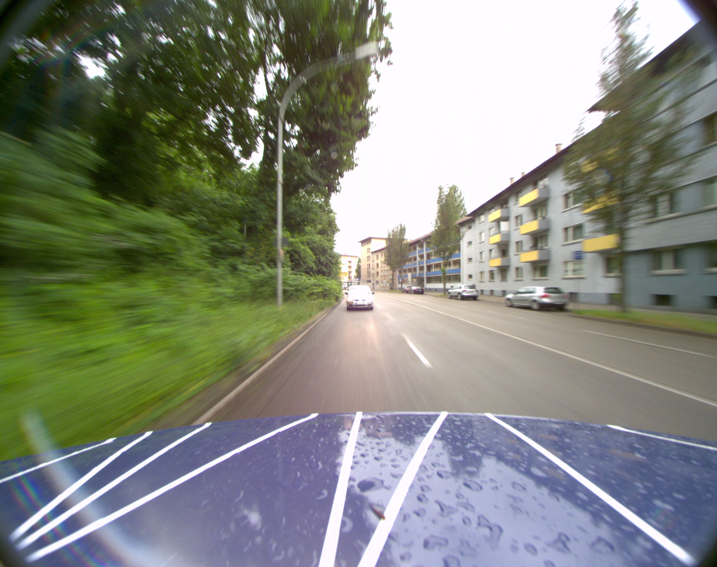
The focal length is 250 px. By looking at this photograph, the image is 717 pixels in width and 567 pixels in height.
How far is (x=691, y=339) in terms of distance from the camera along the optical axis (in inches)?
307

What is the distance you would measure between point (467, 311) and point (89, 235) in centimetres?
1712

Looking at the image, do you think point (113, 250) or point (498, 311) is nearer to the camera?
point (113, 250)

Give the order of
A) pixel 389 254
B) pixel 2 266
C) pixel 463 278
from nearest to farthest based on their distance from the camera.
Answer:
pixel 2 266
pixel 463 278
pixel 389 254

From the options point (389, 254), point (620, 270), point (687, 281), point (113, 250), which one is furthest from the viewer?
point (389, 254)

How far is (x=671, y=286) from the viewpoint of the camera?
12.4 meters

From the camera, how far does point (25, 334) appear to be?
3895mm

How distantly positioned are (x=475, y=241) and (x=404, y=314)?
2966 centimetres

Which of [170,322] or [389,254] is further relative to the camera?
[389,254]

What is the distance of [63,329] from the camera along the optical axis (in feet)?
14.1

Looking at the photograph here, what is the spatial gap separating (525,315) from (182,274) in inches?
670

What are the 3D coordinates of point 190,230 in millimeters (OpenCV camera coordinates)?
(-8526, -2825, 12697)

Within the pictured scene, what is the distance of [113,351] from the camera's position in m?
3.70

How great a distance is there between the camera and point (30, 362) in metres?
3.48

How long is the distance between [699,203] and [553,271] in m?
10.7

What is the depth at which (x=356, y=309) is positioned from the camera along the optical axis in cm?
1519

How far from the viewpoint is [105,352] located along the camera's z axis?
373 cm

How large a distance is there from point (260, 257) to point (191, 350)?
33.1ft

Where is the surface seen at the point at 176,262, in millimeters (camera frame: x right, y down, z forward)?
(-5858, -778, 8060)

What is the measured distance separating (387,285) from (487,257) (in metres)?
44.7

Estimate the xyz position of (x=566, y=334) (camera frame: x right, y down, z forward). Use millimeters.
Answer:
(7396, 1705, 9009)

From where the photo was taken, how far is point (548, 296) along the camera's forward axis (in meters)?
14.8
